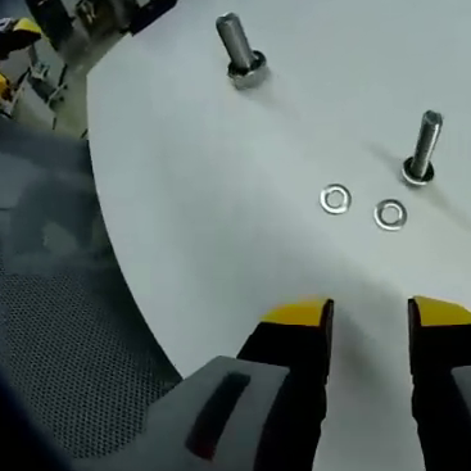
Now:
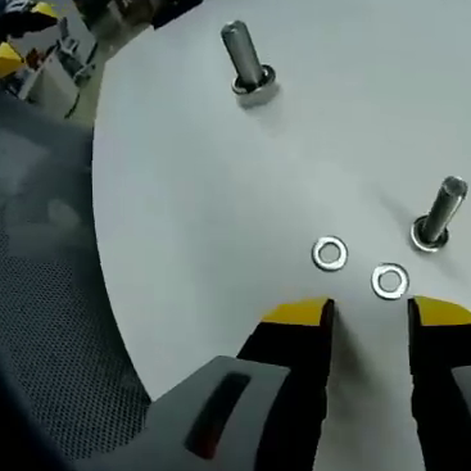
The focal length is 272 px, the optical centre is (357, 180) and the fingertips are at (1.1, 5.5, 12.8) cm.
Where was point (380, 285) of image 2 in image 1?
[382, 219]
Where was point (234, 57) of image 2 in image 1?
[228, 45]
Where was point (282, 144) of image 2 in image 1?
[278, 117]
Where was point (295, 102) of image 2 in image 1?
[286, 80]
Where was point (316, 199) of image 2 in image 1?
[316, 157]
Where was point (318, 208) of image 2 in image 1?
[318, 165]
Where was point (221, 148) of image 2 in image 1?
[222, 127]
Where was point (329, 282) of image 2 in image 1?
[336, 226]
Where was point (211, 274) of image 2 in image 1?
[227, 238]
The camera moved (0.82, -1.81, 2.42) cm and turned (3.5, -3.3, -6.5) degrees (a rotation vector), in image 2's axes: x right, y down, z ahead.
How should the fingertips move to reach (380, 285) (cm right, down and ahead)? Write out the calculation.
In image 1: (382, 219)
Lens distortion: too large to triangulate
Depth: about 13.1 cm
Right of the camera: about 1.2 cm
Down from the camera: about 5.3 cm
From the fingertips = (right, down, depth) - fingertips = (1.2, 5.3, 13.1) - (1.1, 5.5, 12.8) = (0.1, -0.2, 0.3) cm
Is that point where the fingertips would close? yes
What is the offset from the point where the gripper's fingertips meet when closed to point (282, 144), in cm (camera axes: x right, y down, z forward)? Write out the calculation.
In image 1: (278, 117)
Lens distortion: too large to triangulate
Depth: about 17.7 cm
Right of the camera = (x - centre x) * depth / focal length = (282 - 357) * 17.7 / 272 = -4.9 cm
Down from the camera = (y - centre y) * depth / focal length = (144 - 180) * 17.7 / 272 = -2.3 cm
From the fingertips = (right, down, depth) - fingertips = (-4.9, -2.3, 17.7) - (1.1, 5.5, 12.8) = (-6.0, -7.8, 4.9) cm
Is that point where the fingertips would close? no
